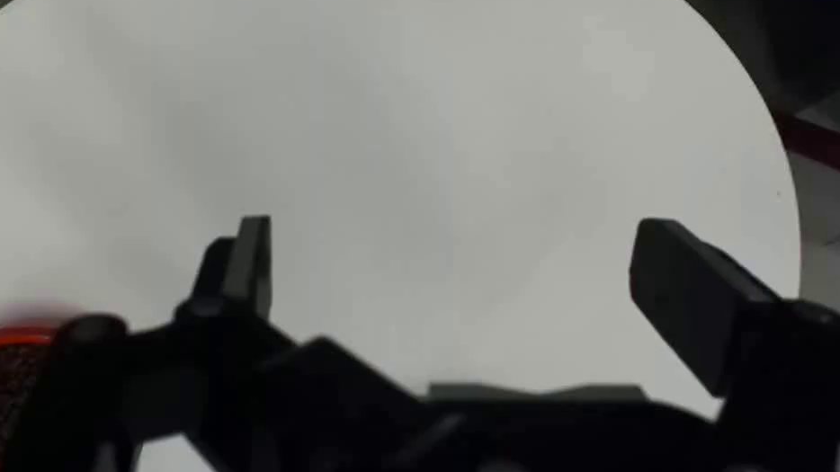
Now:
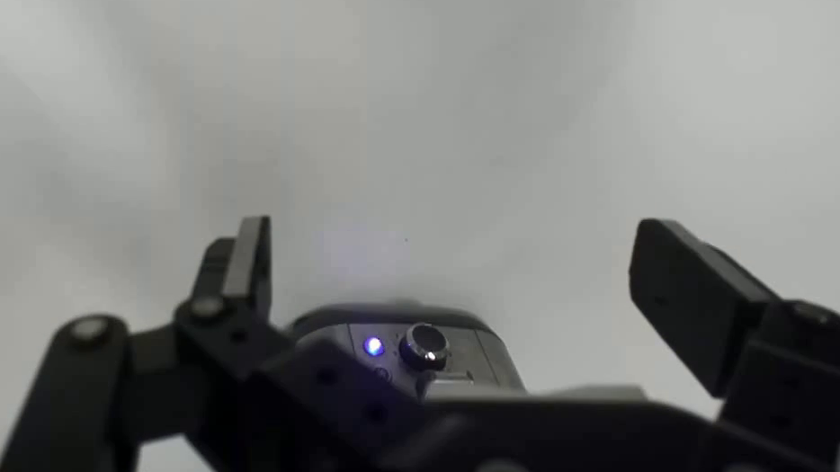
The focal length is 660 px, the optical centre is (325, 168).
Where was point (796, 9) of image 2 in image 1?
[678, 193]
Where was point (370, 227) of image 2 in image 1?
[424, 350]
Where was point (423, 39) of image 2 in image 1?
[446, 237]
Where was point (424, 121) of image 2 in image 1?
[452, 283]
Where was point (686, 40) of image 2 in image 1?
[611, 218]
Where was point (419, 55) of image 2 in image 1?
[445, 246]
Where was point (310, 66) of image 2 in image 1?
[380, 260]
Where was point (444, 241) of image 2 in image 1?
[473, 355]
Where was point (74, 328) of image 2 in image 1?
on the gripper
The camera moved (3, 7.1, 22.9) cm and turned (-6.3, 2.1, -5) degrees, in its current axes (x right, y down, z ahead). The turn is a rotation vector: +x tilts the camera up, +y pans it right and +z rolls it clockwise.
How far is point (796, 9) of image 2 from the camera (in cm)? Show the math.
In image 1: (678, 193)
Lens distortion: small
Corrected for the turn = (678, 193) rotated by (6.3, -2.1, 5) degrees = (647, 150)
Disparity in x = 647 − 796 = -149 px
Pixels from centre = 647 − 325 = 322 px
Depth = (focal length × move right − pixels from centre × move ahead) ÷ disparity = (660 × 3 − 322 × 22.9) ÷ (-149) = (1980 − 7373.8) ÷ (-149) = -5393.8 ÷ (-149) = 36.2 cm
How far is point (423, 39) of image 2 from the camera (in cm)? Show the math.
In image 1: (446, 237)
Lens distortion: small
Corrected for the turn = (446, 237) rotated by (6.3, -2.1, 5) degrees = (417, 173)
Disparity in y = 173 − 39 = 134 px
Pixels from centre = 173 − 168 = 5 px
Depth = (focal length × move down − pixels from centre × move ahead) ÷ disparity = (660 × 7.1 − 5 × 22.9) ÷ 134 = (4686 − 114.5) ÷ 134 = 4571.5 ÷ 134 = 34.1 cm
